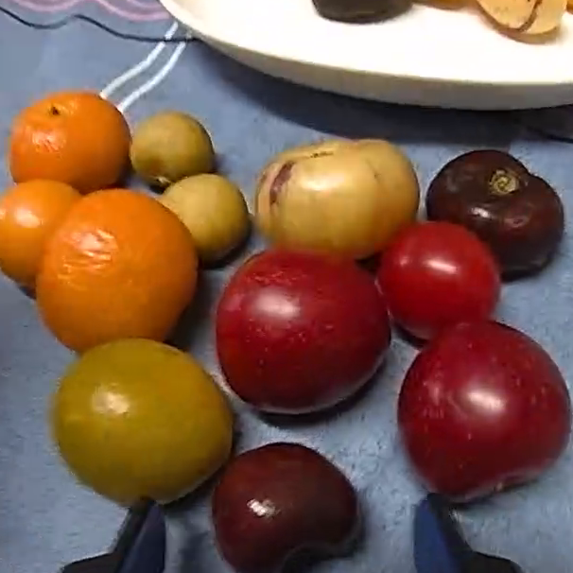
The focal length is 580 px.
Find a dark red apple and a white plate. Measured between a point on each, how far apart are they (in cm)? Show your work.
Dark red apple: at (485, 407), depth ≈ 11.0 cm
White plate: at (427, 57), depth ≈ 20.5 cm
Difference across the image ≈ 13.1 cm
Depth difference = 20.5 − 11.0 = 9.5 cm
Total distance = √(difference across the image² + depth difference²) = √(13.1² + 9.5²) = 16.2 cm
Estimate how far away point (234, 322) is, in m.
0.126
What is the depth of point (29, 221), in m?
0.156
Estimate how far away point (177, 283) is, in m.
0.140
